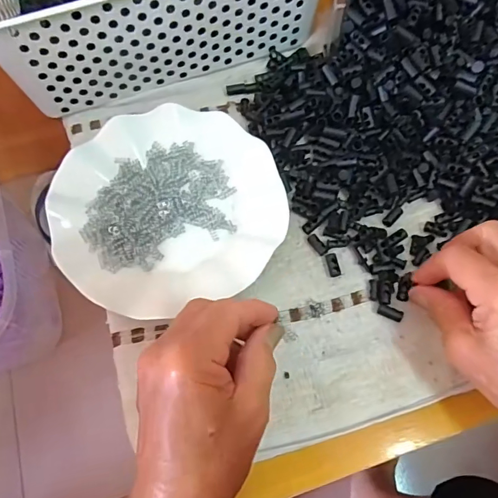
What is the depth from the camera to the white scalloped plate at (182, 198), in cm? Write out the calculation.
Opposite edges: (45, 210), (288, 210)
True size across the view ~ 20.2 cm
Size in the image = 288 - 45 = 243 px
Focal length ~ 420 px
Distance from the camera = focal length * true size / size in the image = 420 * 20.2 / 243 = 34.9 cm
